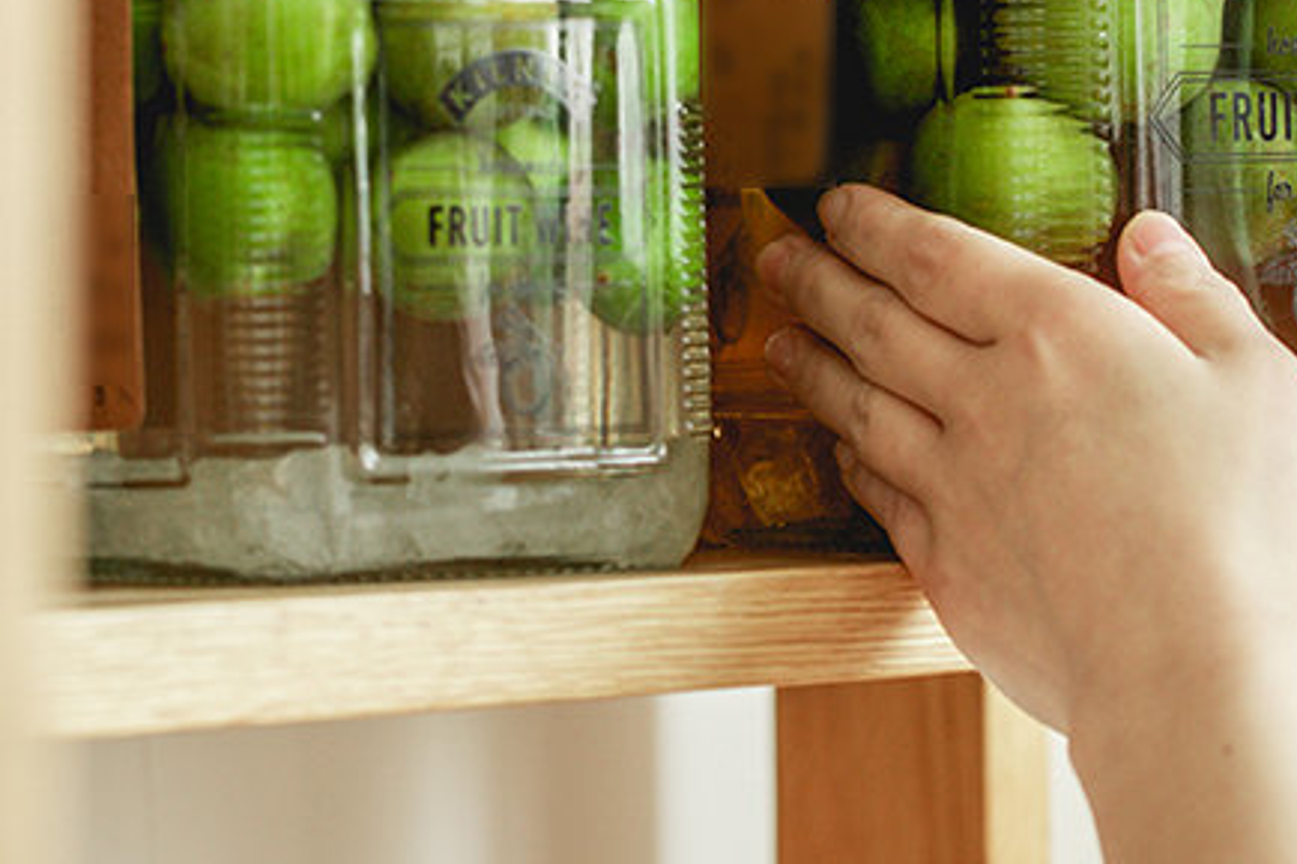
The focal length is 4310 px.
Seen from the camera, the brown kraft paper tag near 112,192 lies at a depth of 34 in.
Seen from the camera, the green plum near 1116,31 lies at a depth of 36 in.
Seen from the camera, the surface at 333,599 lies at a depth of 33 in.
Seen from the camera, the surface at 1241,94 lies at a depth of 36 in.
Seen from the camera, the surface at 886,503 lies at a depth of 36 in.
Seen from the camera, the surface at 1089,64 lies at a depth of 36 in.
